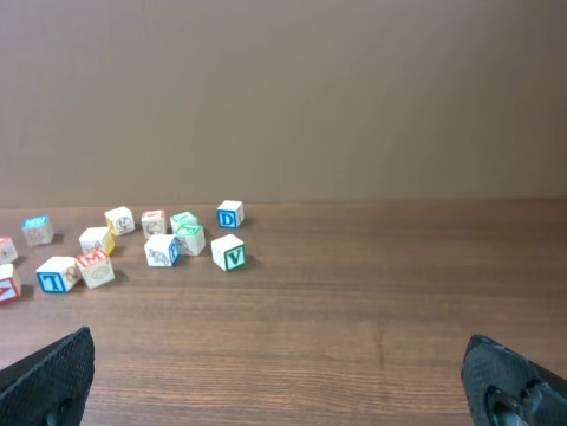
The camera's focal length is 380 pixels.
Measured along the approach axis, the fingertips are short of the green-faced cube at (228, 247) by 32 cm.
Measured from the camera, the red-and-white block at (0, 279) is 42 cm away.
With respect to the fingers, the red-and-white block at (0, 279) is located on the left.
Horizontally, the green-faced cube at (228, 247) is offset from the gripper to the left.
